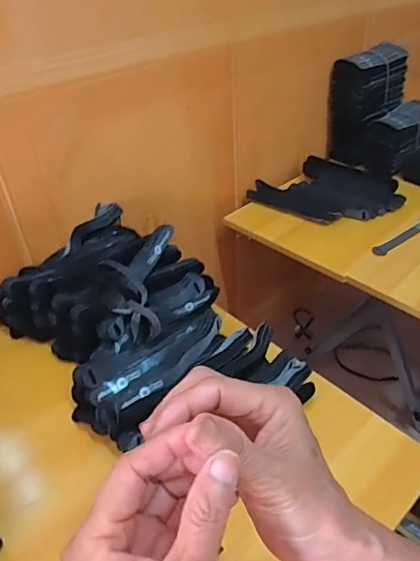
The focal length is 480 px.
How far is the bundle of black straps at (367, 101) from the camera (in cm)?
113.9
